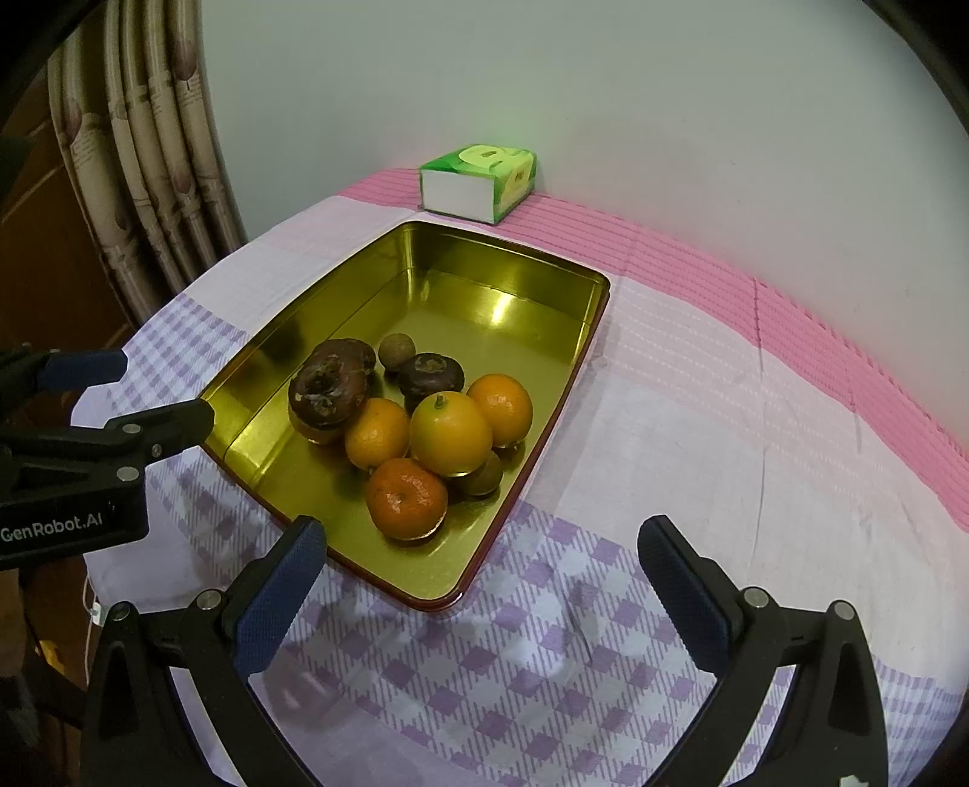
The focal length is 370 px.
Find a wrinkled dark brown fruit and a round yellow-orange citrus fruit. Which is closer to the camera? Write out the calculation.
Wrinkled dark brown fruit: pixel (429, 373), depth ≈ 21.4 cm
Round yellow-orange citrus fruit: pixel (449, 427), depth ≈ 15.3 cm
Comparison: 15.3 < 21.4
Closer to the camera: round yellow-orange citrus fruit
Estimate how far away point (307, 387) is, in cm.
16.5
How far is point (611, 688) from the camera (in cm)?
13.5
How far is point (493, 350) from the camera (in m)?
0.258
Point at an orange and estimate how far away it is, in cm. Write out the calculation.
Location: (405, 498)
Opposite edges: (371, 477), (438, 525)
Span in the image = sqrt((438 - 371)^2 + (525 - 477)^2) = 82 px
True span ≈ 3.9 cm
Distance from the camera = focal length * true span / span in the image = 370 * 3.9 / 82 = 17.6 cm
